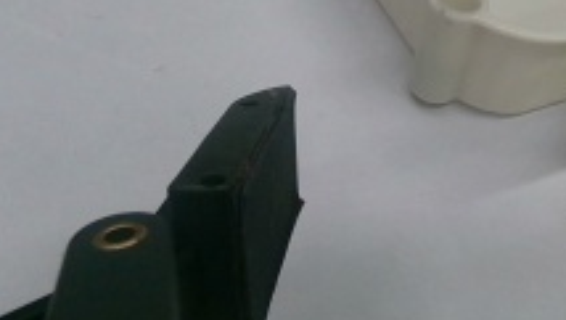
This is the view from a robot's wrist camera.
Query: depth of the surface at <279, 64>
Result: 18.4 cm
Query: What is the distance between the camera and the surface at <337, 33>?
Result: 19.3 cm
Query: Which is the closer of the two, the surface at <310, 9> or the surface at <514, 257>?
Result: the surface at <514, 257>
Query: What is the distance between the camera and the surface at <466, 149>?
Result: 16.5 cm
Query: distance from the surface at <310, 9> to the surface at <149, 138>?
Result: 7.3 cm
